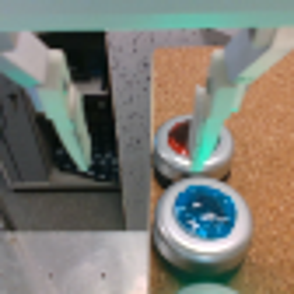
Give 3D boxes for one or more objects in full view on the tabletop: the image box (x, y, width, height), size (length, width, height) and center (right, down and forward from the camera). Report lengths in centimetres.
1. round silver tin: [154, 178, 98, 98]; [6.4, 6.3, 4.1]; [3.7, 6.0, 26.0] cm

